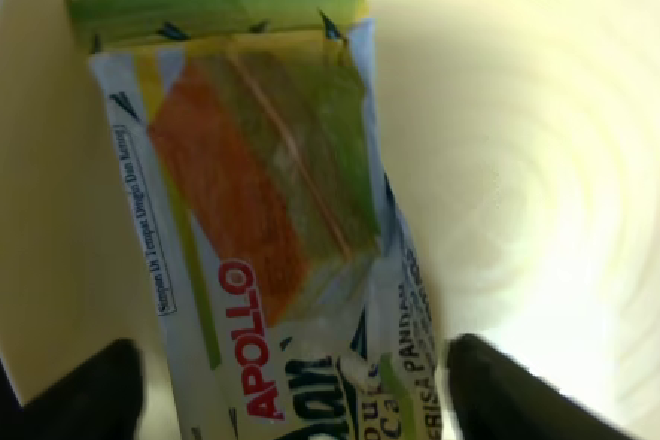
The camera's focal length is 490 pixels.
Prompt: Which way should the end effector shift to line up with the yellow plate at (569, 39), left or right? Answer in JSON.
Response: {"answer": "right"}

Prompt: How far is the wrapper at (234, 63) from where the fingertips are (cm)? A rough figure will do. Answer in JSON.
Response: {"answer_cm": 6}

